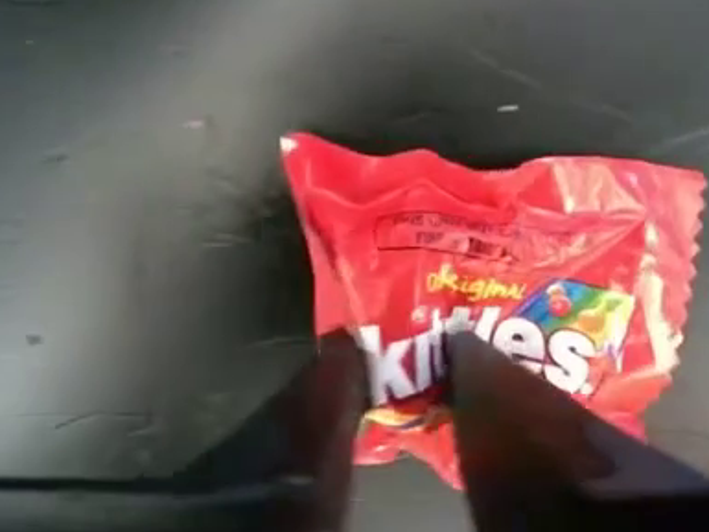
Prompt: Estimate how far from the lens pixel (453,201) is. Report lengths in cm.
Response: 9.7 centimetres

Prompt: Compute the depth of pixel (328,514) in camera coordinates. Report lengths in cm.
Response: 6.6 centimetres

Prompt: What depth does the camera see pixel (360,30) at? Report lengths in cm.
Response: 10.0 centimetres

